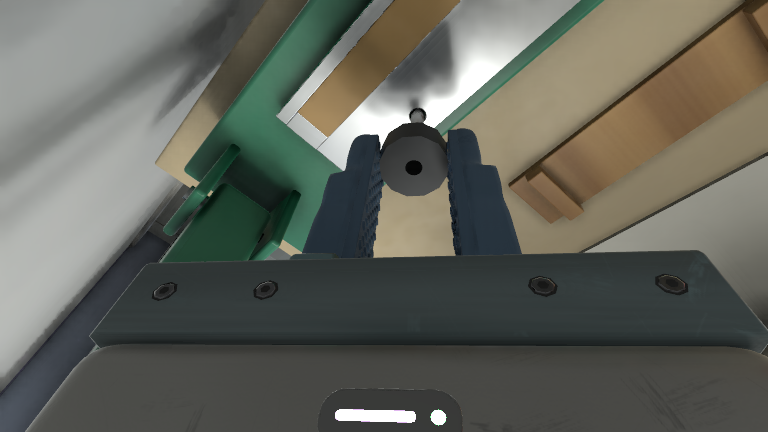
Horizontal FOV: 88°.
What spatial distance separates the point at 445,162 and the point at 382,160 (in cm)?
2.4

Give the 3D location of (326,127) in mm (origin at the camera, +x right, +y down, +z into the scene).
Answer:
(-29, -44, 198)

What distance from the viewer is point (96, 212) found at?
14.80 inches

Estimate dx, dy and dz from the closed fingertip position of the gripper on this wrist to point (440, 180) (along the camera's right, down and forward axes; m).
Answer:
(0.010, 0.011, -0.006)

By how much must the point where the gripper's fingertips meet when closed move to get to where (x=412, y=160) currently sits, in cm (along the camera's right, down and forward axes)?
(0.0, 0.2, 0.3)

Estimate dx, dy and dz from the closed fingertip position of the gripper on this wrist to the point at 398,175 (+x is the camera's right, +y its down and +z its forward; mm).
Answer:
(-7, 9, -6)

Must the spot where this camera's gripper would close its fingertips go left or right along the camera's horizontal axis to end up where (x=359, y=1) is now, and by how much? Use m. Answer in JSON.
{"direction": "left", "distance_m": 0.023}

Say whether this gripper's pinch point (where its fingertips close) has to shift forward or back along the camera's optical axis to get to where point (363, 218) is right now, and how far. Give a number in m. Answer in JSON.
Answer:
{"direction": "back", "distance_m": 0.046}

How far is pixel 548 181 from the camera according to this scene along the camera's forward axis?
274 mm

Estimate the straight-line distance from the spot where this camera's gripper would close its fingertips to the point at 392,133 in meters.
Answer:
0.013

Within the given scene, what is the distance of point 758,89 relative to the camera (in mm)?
240

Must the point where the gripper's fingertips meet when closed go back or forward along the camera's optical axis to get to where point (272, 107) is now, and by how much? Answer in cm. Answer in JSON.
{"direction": "forward", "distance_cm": 4.3}

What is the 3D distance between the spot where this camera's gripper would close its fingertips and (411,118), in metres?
0.033

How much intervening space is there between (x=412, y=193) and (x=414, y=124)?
0.089 feet

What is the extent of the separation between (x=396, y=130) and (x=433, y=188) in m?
0.027

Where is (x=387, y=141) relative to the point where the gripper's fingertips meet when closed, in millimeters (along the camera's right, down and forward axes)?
(-11, -3, -9)

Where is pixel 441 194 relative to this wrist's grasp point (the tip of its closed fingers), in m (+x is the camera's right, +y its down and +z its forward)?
(0.031, 0.009, 0.142)

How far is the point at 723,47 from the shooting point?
22.4 centimetres

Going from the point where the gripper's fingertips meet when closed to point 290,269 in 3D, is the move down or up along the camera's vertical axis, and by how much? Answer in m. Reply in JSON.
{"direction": "down", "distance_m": 0.036}

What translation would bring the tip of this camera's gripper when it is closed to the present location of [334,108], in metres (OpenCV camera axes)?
(-0.036, -0.026, 0.030)
